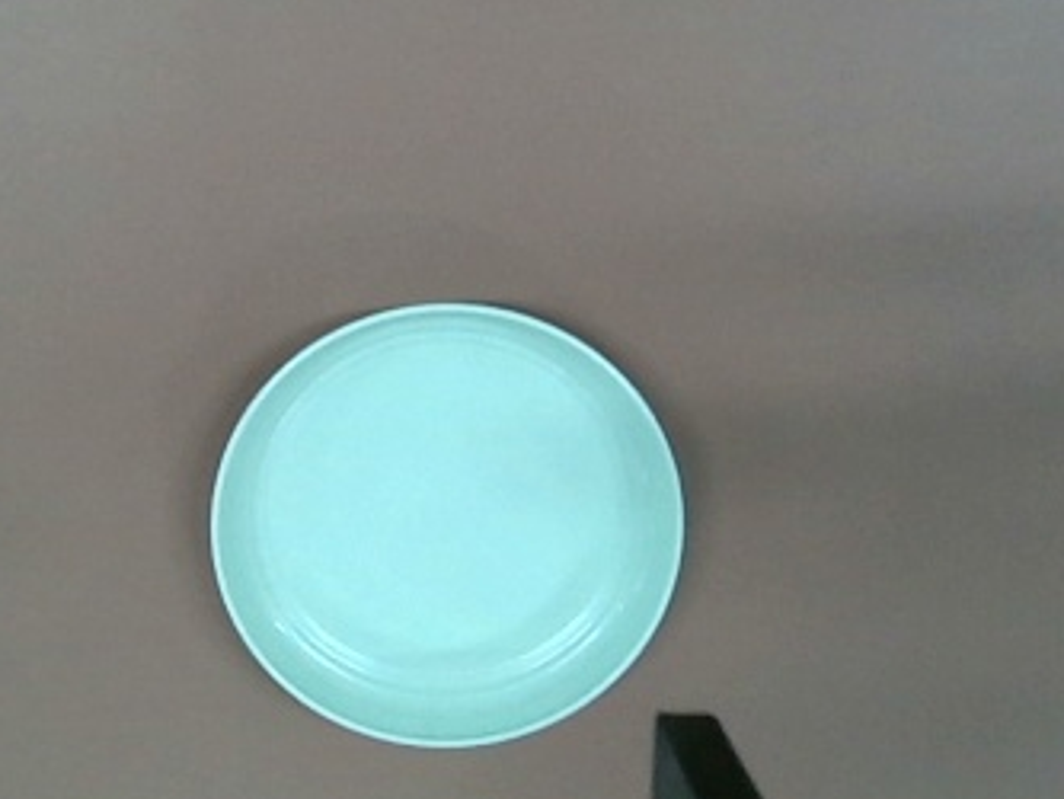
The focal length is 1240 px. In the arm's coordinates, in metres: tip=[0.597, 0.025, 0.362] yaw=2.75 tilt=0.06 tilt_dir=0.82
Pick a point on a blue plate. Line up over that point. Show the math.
Blue plate: at (448, 509)
Where the gripper would land: (366, 281)
Offset right in the image ≈ 0.034 m
Offset up in the image ≈ -0.102 m
Image right, in the arm's axes = (cos(yaw), sin(yaw)) = (cos(2.75), sin(2.75)) = (-0.924, 0.382)
Image up, in the arm's axes = (-sin(yaw), cos(yaw)) = (-0.382, -0.924)
Move = offset right × image right + offset up × image up = 0.034 × (-0.924, 0.382) + (-0.102) × (-0.382, -0.924) = (0.008, 0.107) m
Goal = tip + move = (0.597, 0.025) + (0.008, 0.107) = (0.605, 0.132) m
Length of the move = √(0.008² + 0.107²) = 0.107 m
Lined up already (within 0.02 m)? 0.107 ≥ 0.02, so no
